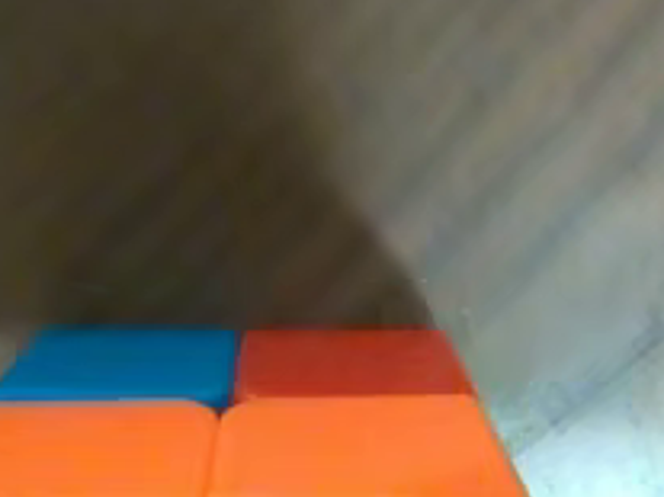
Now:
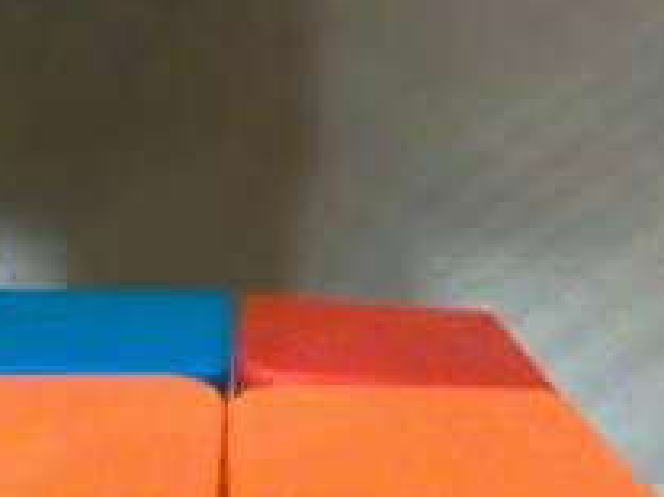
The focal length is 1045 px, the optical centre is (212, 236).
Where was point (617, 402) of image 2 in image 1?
[511, 315]
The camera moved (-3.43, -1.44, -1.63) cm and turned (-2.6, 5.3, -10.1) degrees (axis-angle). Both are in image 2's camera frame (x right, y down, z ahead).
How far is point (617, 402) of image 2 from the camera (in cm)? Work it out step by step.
Match in image 1: (511, 315)
Lens distortion: small
With the camera's turn undone = (511, 315) rotated by (2.6, -5.3, 10.1) degrees = (395, 308)
Parallax in x = 395 - 617 = -222 px
Pixels from centre = 395 - 212 = 183 px
Depth = (focal length × move right - pixels from centre × move ahead) / parallax = (1045 × (-3.43) - 183 × (-1.63)) / (-222) = (-3584.35 - (-298.29)) / (-222) = -3286.06 / (-222) = 14.8 cm
